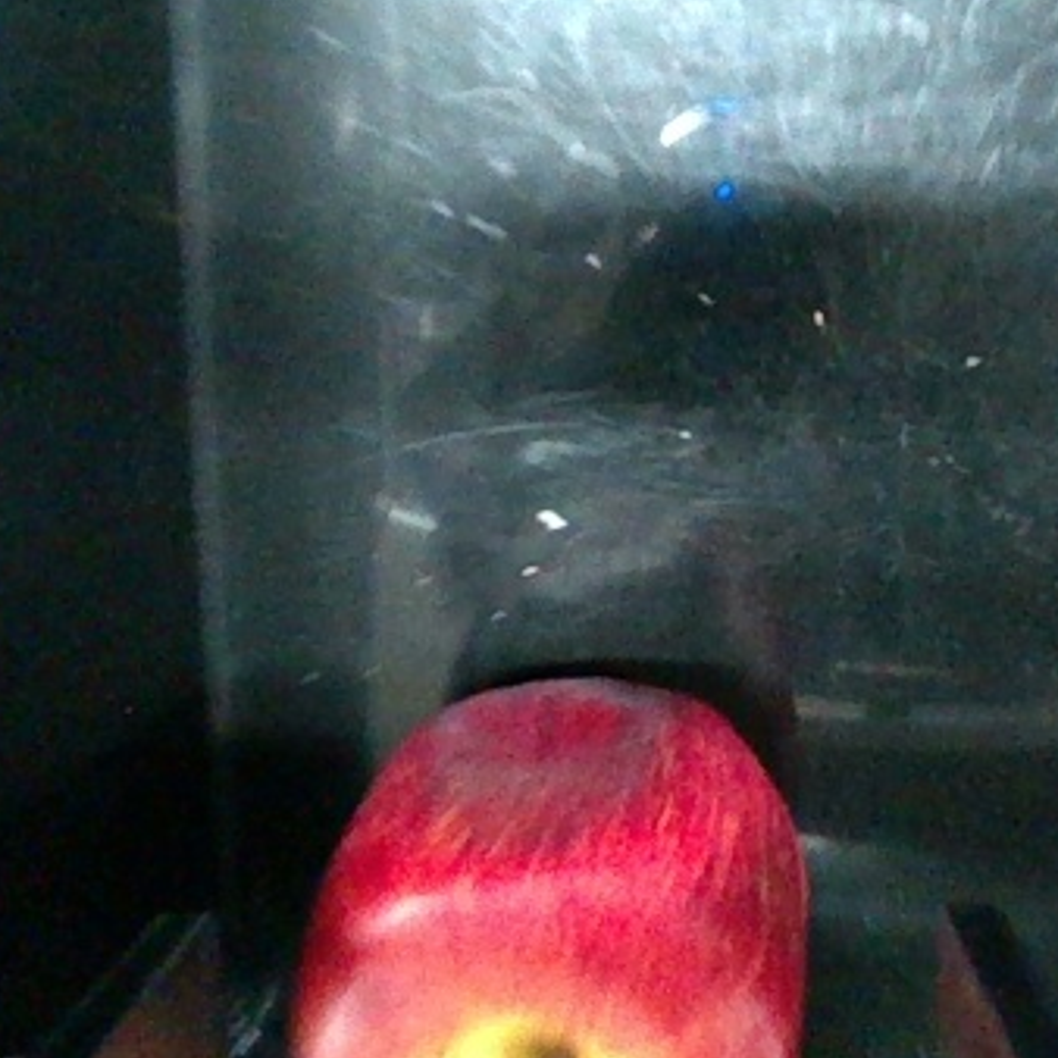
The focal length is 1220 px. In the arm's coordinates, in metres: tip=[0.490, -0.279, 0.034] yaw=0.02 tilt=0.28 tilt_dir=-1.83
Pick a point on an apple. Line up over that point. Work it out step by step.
Apple: at (552, 962)
Where the gripper would land: (587, 935)
Gap right in the image ~ -0.001 m
Gap up in the image ~ 0.015 m, after correcting for the viewing angle (in raw pixels, the point is below the landing spot)
Image right, in the arm's axes = (cos(yaw), sin(yaw)) = (cos(0.02), sin(0.02)) = (1.000, 0.020)
Image up, in the arm's axes = (-sin(yaw), cos(yaw)) = (-0.020, 1.000)
Move = gap right * image right + gap up * image up = -0.001 * (1.000, 0.020) + 0.015 * (-0.020, 1.000) = (-0.001, 0.015) m
New position = tip + move = (0.490, -0.279) + (-0.001, 0.015) = (0.489, -0.264) m
Distance to move = sqrt((-0.001)**2 + 0.015**2) = 0.015 m
Already lined up (within 0.02 m)? 0.015 < 0.02, so yes
